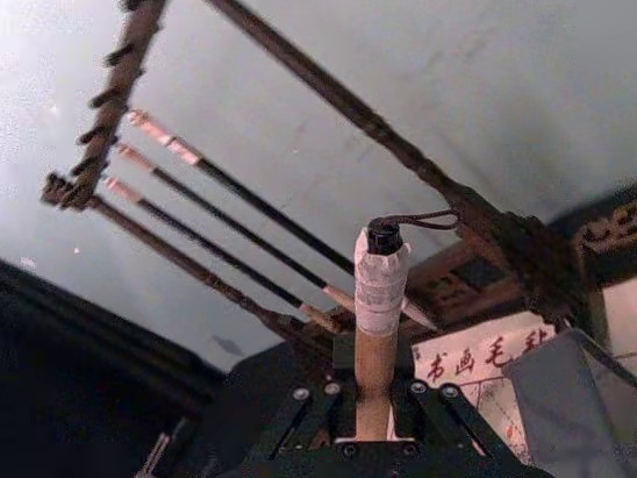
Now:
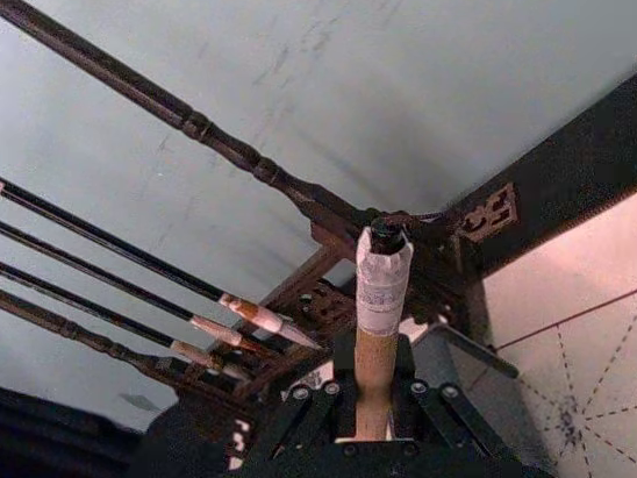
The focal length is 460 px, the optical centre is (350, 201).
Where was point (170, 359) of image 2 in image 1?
[289, 317]
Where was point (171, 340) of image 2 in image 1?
[300, 302]
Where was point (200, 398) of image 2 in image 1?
[311, 355]
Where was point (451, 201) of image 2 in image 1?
[573, 209]
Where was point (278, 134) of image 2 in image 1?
[414, 127]
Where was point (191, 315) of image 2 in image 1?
[325, 284]
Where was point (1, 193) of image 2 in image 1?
[196, 164]
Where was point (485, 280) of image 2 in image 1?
[606, 291]
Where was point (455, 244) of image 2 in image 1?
[577, 252]
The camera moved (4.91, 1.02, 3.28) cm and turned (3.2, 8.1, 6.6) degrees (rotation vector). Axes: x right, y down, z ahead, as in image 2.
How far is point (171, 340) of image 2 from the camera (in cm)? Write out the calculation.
Match in image 1: (300, 302)
Lens distortion: small
Without the rotation = (300, 302) rotated by (-3.2, -8.1, -6.6) degrees = (246, 341)
Parallax in x = 246 - 171 = 75 px
Pixels from centre = 246 - 350 = -104 px
Depth = (focal length * move right - pixels from centre * move ahead) / parallax = (460 * 4.91 - (-104) * 3.28) / 75 = (2258.6 - (-341.12)) / 75 = 2599.72 / 75 = 34.7 cm
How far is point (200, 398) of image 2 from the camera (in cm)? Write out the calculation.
Match in image 1: (311, 355)
Lens distortion: small
Without the rotation = (311, 355) rotated by (-3.2, -8.1, -6.6) degrees = (263, 395)
Parallax in x = 263 - 200 = 63 px
Pixels from centre = 263 - 350 = -87 px
Depth = (focal length * move right - pixels from centre * move ahead) / parallax = (460 * 4.91 - (-87) * 3.28) / 63 = (2258.6 - (-285.36)) / 63 = 2543.96 / 63 = 40.4 cm
